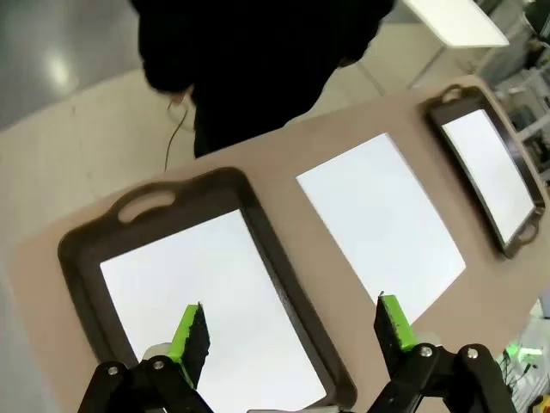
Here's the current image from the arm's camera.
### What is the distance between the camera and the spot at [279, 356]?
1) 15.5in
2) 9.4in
1

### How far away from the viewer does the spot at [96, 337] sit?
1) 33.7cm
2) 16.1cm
1

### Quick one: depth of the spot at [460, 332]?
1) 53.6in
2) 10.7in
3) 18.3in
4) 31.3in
3

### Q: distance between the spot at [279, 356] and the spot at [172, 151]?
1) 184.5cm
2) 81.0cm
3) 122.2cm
3

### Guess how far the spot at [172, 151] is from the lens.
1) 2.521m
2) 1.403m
2

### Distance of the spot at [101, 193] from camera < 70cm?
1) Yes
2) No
2

